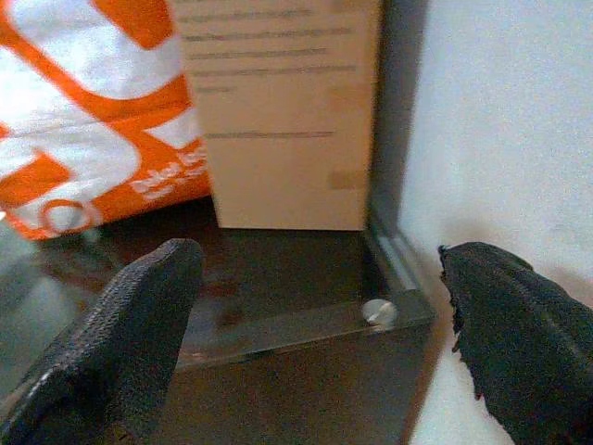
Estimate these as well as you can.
(1) How much distance separates the camera from the round metal stud located at (379, 311)?
Solution: approx. 35cm
(2) How much distance separates the camera from point (104, 400)?
Solution: approx. 6cm
(3) How much distance separates the camera from point (89, 145)?
Solution: approx. 40cm
(4) How much distance separates the camera from point (208, 361)?
Solution: approx. 32cm
(5) How much distance separates the camera from point (47, 57)?
Solution: approx. 35cm
(6) How much distance separates the camera from point (78, 424)?
Solution: approx. 6cm
(7) I'd like the distance from the camera to point (214, 42).
Solution: approx. 32cm
